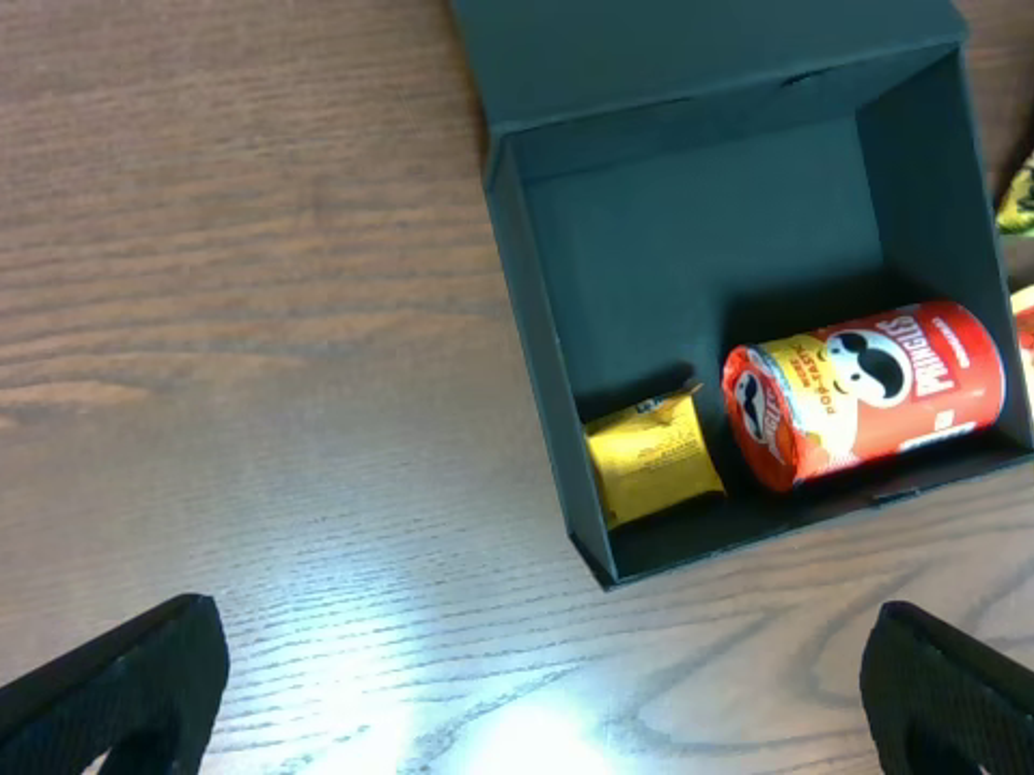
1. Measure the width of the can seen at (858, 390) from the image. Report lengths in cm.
6
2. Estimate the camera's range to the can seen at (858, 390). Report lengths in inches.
12
